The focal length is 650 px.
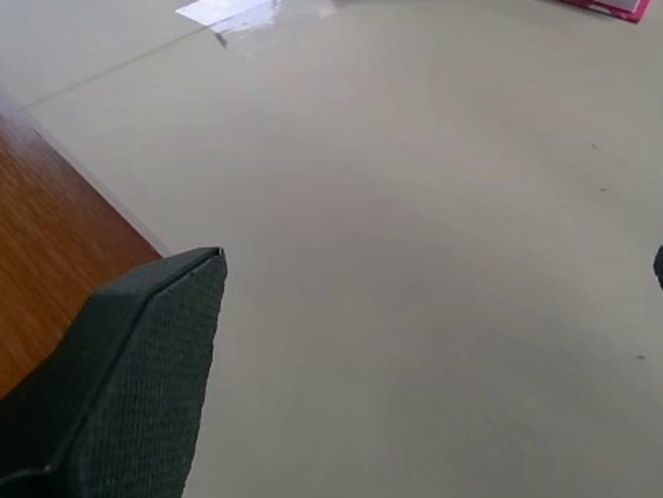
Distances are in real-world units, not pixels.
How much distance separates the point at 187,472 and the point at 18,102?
0.675 ft

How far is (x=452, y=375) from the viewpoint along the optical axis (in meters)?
0.160

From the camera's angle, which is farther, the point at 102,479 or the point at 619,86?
the point at 619,86

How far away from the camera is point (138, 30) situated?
28.7 centimetres

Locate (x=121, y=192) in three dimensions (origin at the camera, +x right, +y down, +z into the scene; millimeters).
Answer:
(-67, -18, 212)

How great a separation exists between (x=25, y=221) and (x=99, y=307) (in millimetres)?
143

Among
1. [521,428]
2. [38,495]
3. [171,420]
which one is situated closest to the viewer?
[38,495]

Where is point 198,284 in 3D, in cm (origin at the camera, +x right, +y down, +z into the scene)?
(-1.8, 0.5, 9.2)

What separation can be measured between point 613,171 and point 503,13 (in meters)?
0.117

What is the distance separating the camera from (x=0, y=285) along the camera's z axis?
0.183 meters

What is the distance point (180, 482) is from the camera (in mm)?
85

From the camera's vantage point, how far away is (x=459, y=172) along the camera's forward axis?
21.8cm

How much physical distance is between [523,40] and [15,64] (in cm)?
21.5

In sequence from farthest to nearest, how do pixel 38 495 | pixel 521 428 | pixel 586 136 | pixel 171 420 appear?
1. pixel 586 136
2. pixel 521 428
3. pixel 171 420
4. pixel 38 495

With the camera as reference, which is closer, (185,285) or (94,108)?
(185,285)

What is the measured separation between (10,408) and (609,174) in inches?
8.06

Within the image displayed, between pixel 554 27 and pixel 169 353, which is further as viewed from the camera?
pixel 554 27

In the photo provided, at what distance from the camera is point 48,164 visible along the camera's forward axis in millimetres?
221

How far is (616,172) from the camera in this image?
21.9 centimetres

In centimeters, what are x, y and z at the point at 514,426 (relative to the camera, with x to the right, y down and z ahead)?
(4.2, 4.1, 14.7)

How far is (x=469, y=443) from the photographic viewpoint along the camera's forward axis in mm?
146

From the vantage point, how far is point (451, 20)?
293 millimetres

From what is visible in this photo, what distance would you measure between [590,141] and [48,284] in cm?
18.6
